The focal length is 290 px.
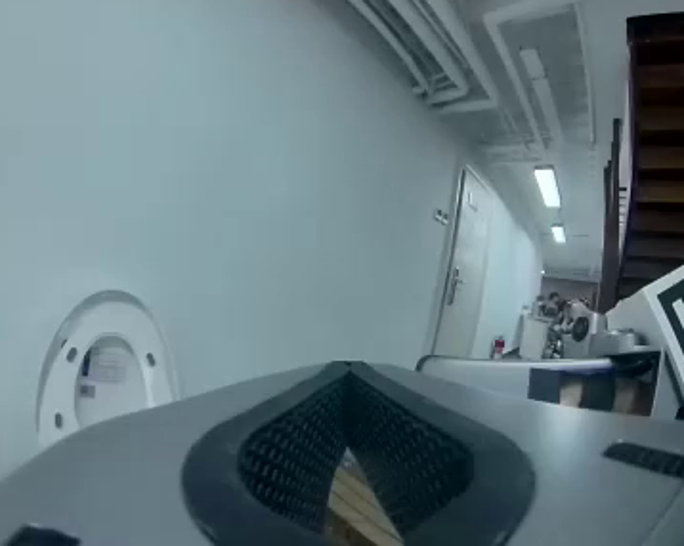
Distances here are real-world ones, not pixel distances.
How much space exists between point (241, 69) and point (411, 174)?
1.25 m

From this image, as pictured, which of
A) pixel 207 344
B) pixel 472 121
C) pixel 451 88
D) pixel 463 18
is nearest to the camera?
pixel 207 344

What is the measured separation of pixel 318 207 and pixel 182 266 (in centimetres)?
65.0

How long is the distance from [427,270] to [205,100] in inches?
70.26

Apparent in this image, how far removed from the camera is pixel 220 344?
1.08 metres

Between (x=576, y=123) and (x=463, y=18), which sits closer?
(x=463, y=18)

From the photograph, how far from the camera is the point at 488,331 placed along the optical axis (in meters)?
3.35

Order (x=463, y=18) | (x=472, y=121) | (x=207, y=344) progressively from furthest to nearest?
1. (x=472, y=121)
2. (x=463, y=18)
3. (x=207, y=344)

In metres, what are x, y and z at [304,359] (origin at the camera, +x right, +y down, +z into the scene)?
(-0.180, 0.426, 1.399)

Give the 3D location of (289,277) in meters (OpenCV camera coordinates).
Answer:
(-0.231, 0.024, 1.261)

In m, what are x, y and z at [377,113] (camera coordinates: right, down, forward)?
(0.209, -0.926, 1.497)

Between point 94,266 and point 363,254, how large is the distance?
122.8 cm

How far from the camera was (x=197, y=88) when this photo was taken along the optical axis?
2.748 ft

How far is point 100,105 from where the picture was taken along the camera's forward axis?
641 millimetres

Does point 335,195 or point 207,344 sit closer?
point 207,344

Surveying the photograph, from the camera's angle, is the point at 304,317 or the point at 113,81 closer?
the point at 113,81

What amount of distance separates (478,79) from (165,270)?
195.1cm

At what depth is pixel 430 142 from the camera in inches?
76.02

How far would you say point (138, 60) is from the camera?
674 mm

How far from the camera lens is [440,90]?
1682 mm

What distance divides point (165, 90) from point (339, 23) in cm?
103.5

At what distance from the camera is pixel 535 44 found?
127.1 centimetres

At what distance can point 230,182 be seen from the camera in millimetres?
1001
